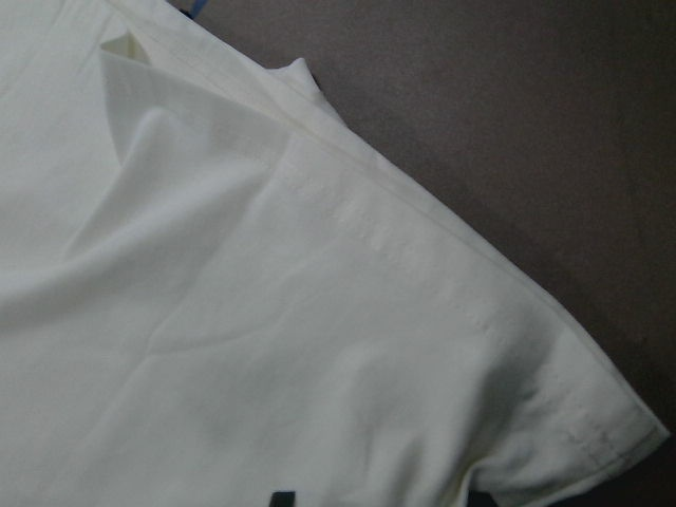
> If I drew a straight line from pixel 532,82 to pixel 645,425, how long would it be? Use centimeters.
11.9 centimetres.
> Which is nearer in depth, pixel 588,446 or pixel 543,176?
Pixel 588,446.
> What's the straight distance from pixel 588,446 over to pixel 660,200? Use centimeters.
7.9 centimetres.
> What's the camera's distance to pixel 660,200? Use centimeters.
15.3 centimetres.
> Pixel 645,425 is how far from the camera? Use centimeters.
13.7 centimetres.
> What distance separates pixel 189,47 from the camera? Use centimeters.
24.5 centimetres.
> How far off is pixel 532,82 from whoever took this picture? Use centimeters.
17.9 centimetres.
